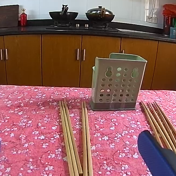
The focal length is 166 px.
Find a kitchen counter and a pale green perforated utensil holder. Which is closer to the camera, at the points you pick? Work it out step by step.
Kitchen counter: at (71, 29), depth ≈ 155.2 cm
Pale green perforated utensil holder: at (117, 83), depth ≈ 41.6 cm
Compare the depths: 41.6 < 155.2
Closer: pale green perforated utensil holder
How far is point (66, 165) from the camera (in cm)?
26.7
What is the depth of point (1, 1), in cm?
190.2
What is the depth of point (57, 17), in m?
1.659
